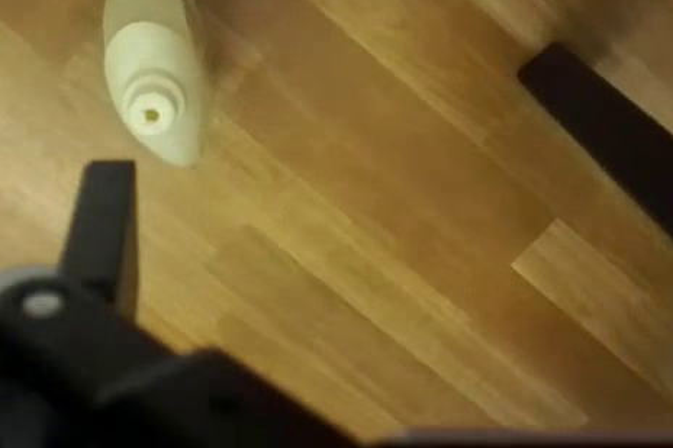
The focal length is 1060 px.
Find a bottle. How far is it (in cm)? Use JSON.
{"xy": [158, 67], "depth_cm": 30.5}
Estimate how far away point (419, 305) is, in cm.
42.1
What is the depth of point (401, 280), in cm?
41.8
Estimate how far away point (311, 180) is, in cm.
40.5
